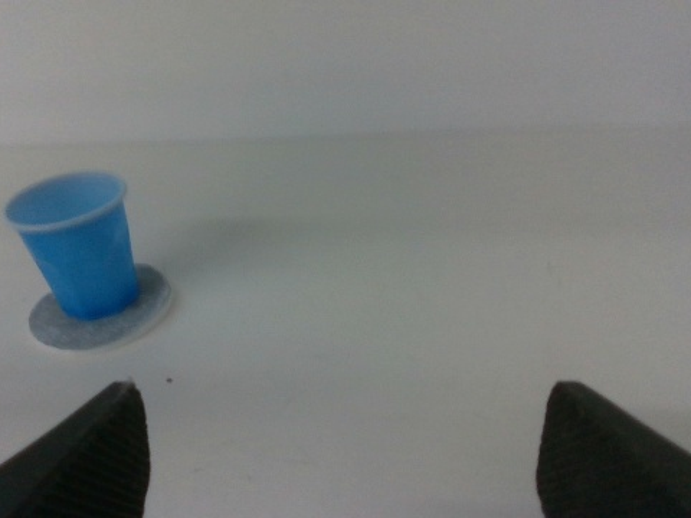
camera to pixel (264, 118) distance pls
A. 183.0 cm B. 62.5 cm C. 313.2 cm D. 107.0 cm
B.
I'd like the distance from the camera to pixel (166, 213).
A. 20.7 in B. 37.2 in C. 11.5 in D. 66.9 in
A.
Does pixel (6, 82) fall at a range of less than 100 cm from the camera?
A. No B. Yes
B.
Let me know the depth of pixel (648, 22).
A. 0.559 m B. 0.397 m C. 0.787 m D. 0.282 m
A.
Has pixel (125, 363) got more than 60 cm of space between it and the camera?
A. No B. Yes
A.
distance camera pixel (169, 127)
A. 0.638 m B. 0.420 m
A.
